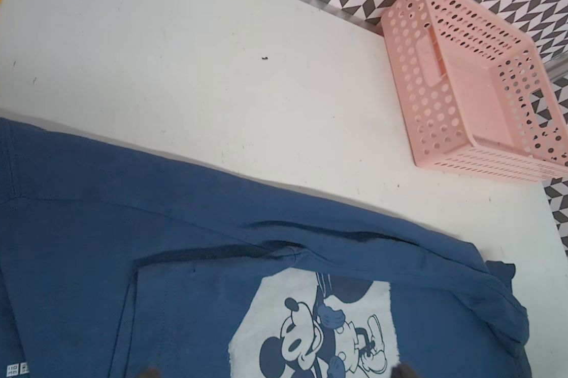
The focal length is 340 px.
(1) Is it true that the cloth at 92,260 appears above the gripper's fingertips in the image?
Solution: Yep.
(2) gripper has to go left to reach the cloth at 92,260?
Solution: Yep.
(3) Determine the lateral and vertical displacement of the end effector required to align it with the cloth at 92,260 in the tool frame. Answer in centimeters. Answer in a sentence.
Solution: The gripper should go 10.8 cm to the left and 7.1 cm down.
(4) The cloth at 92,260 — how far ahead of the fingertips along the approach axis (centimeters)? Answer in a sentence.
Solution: The forward distance from the fingertips along the gripper's pointing direction to the cloth at 92,260 is 12.3 cm.
